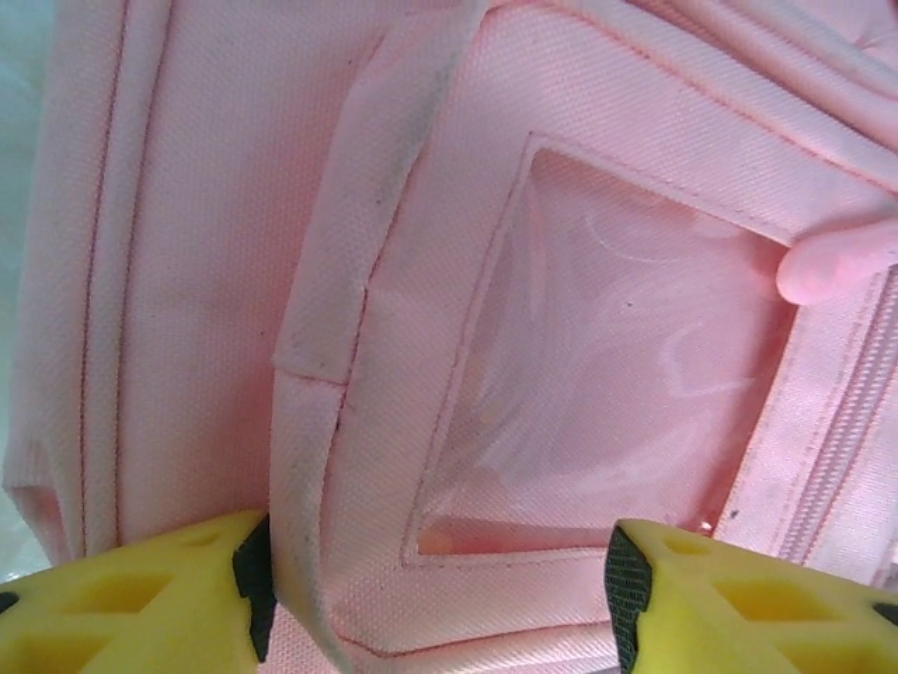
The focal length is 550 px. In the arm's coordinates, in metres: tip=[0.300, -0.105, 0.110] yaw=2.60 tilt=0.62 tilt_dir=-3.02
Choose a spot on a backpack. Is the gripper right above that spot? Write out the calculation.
Backpack: pixel (451, 284)
Spot straight below the gripper: (444, 543)
Gap right in the image ≈ -0.004 m
Gap up in the image ≈ 0.044 m
Image right, in the arm's axes = (cos(yaw), sin(yaw)) = (cos(2.60), sin(2.60)) = (-0.857, 0.516)
Image up, in the arm's axes = (-sin(yaw), cos(yaw)) = (-0.516, -0.857)
Move = gap right · image right + gap up · image up = -0.004 · (-0.857, 0.516) + 0.044 · (-0.516, -0.857) = (-0.019, -0.040) m
New position = tip + move = (0.300, -0.105) + (-0.019, -0.040) = (0.281, -0.145) m
Length of the move = √((-0.019)² + (-0.040)²) = 0.044 m
Lined up (within 0.02 m)? 0.044 ≥ 0.02, so no
